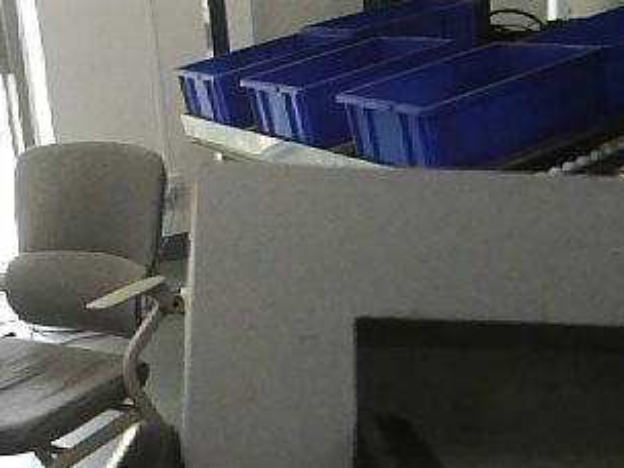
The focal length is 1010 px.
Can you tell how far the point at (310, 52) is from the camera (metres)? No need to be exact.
2.89 m.
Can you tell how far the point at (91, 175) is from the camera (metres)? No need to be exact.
2.21 m.
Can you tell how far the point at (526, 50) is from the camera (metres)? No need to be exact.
2.28 m.
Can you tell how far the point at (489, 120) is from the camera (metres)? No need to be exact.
2.04 m.
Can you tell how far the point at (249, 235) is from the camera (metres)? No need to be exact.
0.11 m.
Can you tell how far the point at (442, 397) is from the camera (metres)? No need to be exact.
0.12 m.
